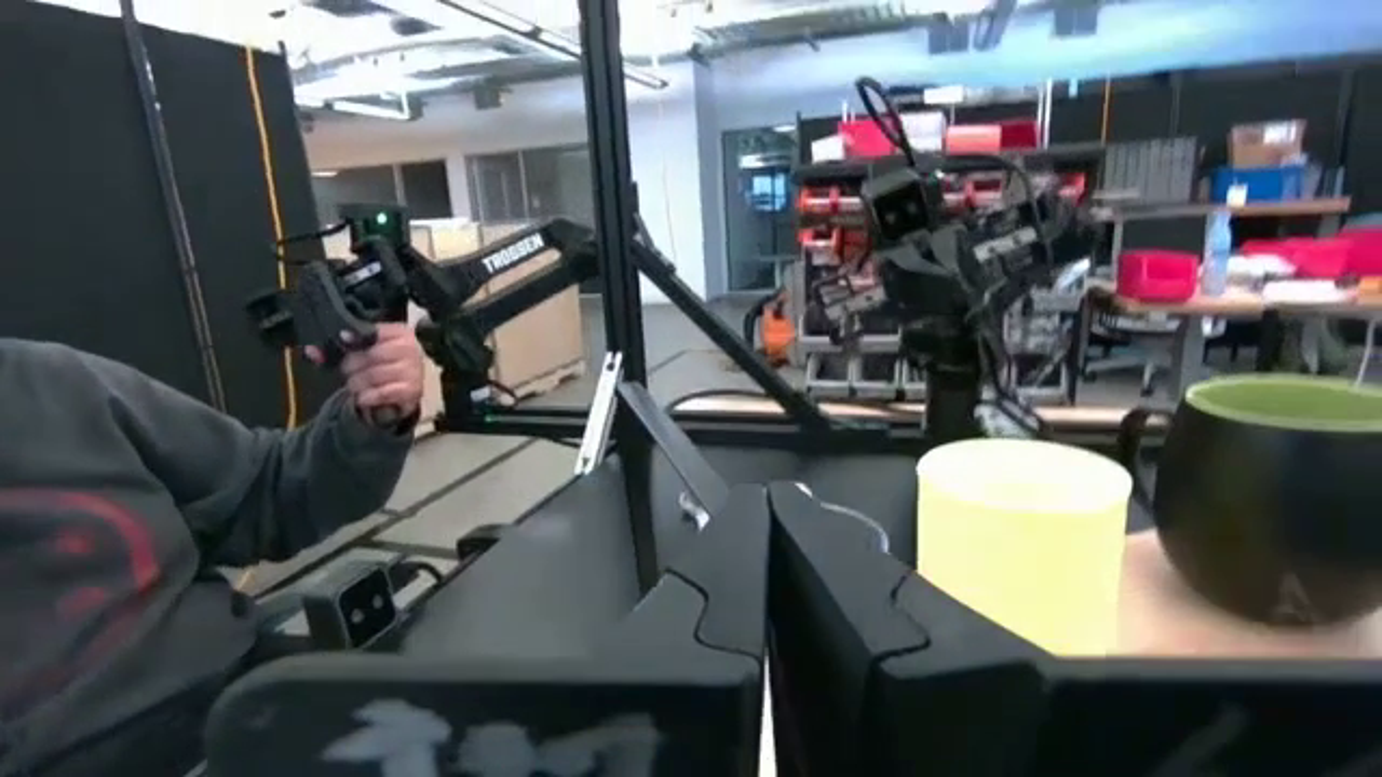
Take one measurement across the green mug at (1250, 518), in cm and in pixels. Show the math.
Physical span ≈ 12.1 cm
Opposite edges: (1250, 376), (1250, 616)
Apparent span = 616 - 376 = 240 px
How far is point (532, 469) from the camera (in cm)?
296.5
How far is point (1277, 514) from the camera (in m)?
0.292
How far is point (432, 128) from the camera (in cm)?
471.2
